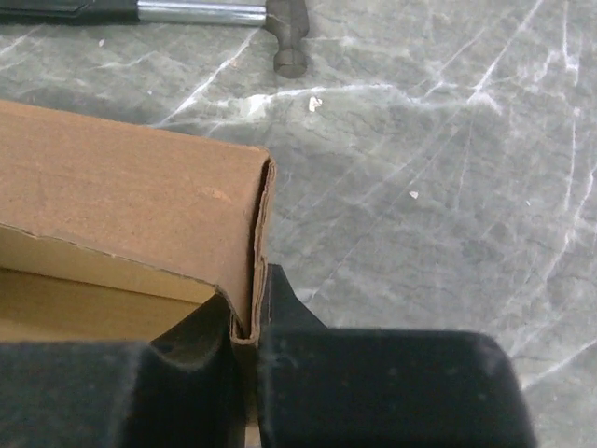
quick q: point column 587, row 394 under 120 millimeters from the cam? no
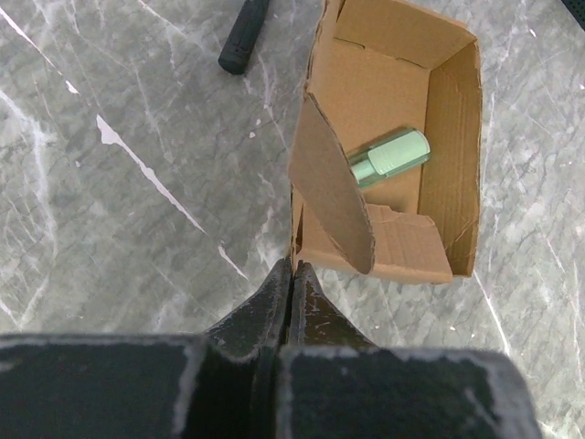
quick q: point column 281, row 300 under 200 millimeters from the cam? yes
